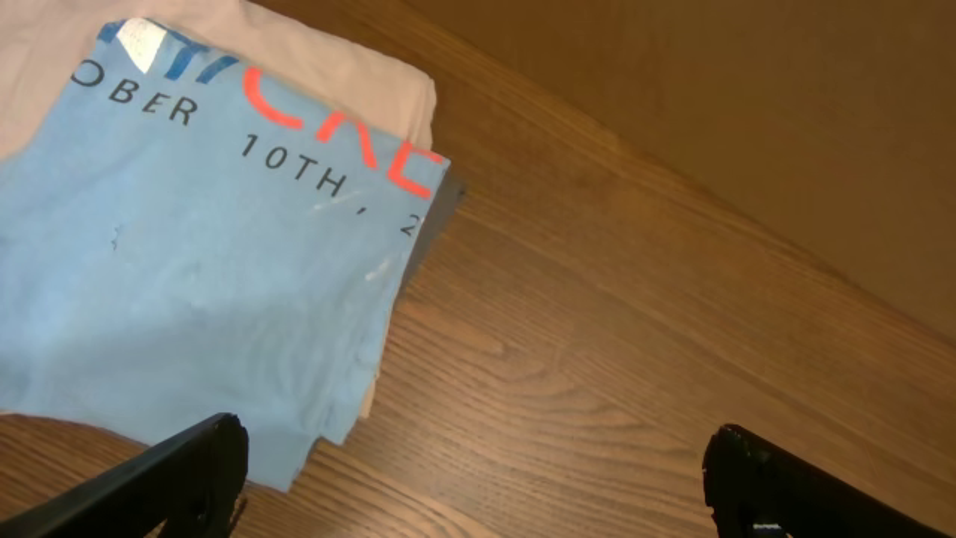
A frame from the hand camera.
* **Euclidean distance to the blue fabric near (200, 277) from fingertips (cm):** 23.0
